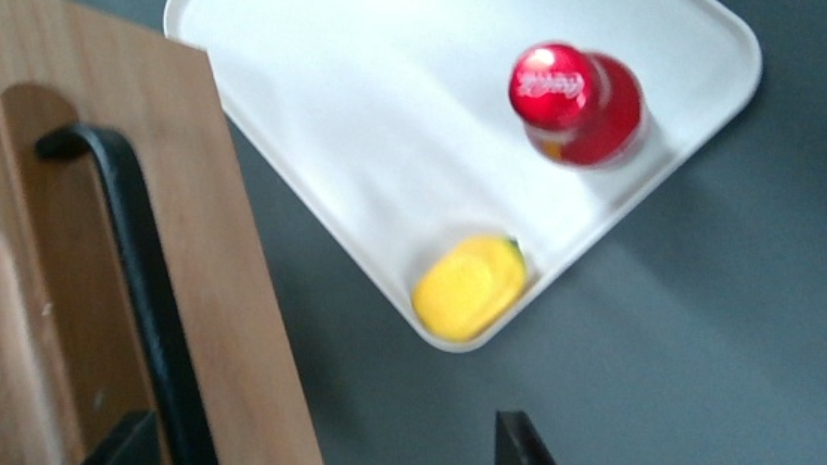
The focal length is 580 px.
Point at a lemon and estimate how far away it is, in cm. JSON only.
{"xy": [471, 286], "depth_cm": 36.7}
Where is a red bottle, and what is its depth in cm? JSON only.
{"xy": [577, 100], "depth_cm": 20.3}
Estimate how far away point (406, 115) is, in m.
0.410
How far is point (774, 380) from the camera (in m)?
0.324
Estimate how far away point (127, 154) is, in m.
0.169
